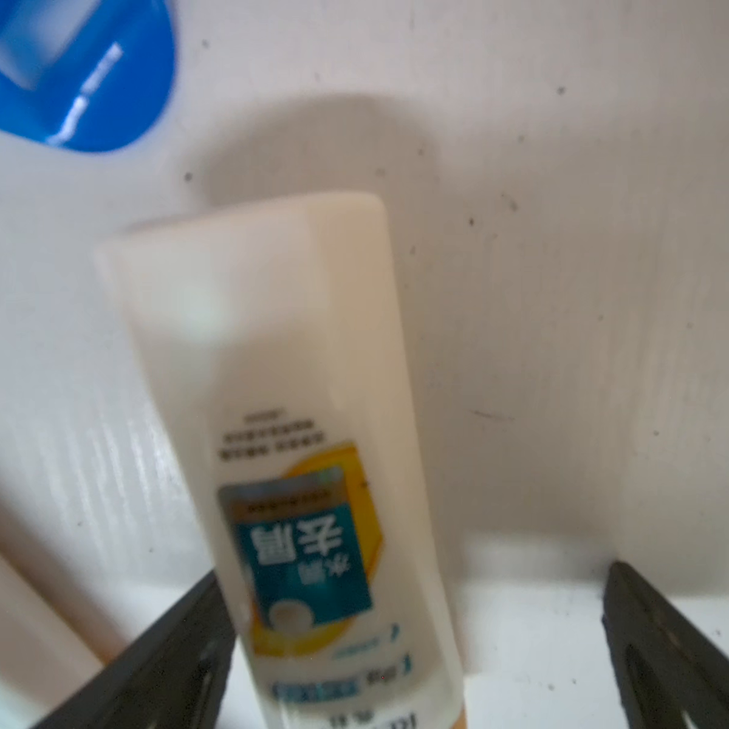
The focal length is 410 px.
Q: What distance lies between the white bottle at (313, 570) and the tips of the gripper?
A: Around 3.8 centimetres.
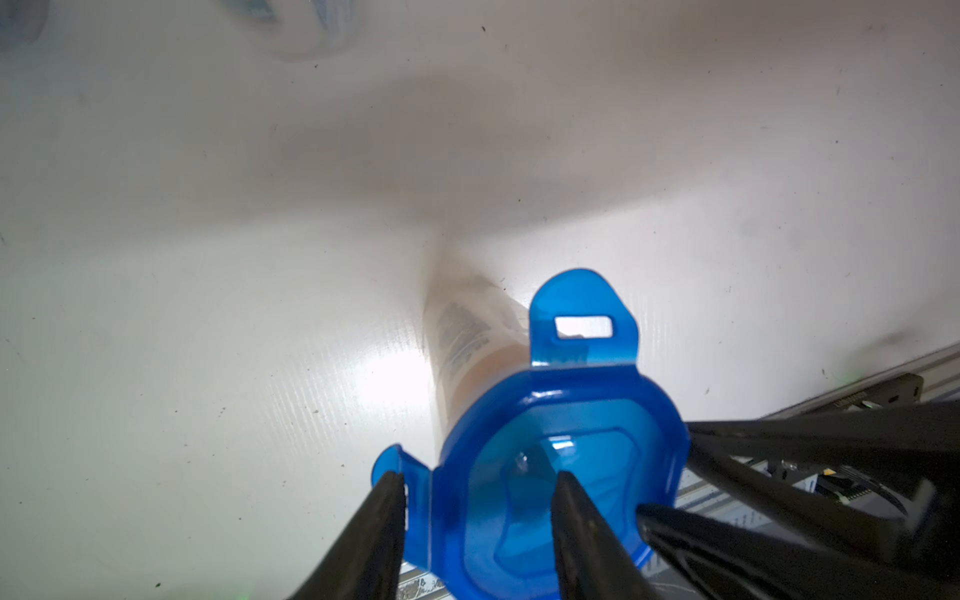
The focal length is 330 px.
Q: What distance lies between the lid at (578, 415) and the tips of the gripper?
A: Around 3.4 centimetres.
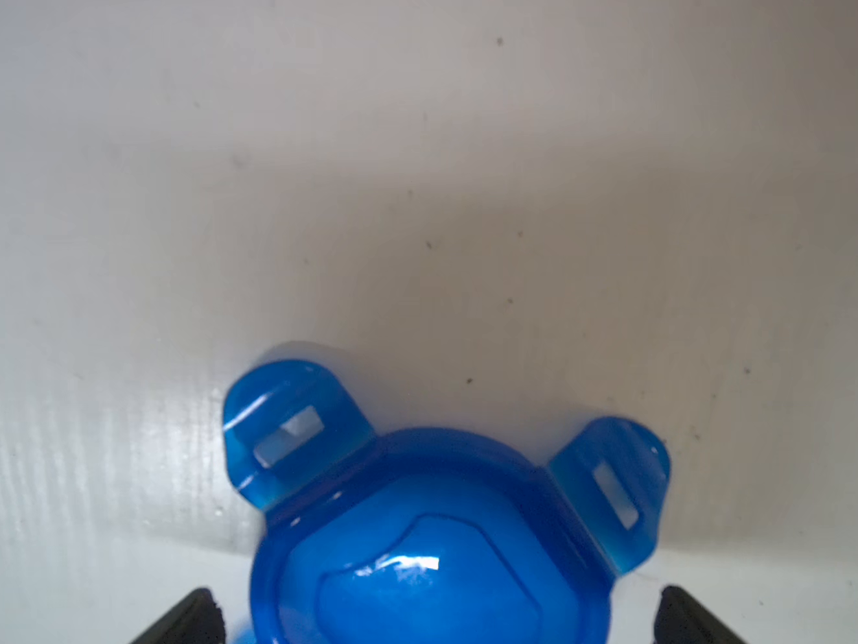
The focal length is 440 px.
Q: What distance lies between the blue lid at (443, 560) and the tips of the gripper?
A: Around 1.3 centimetres.
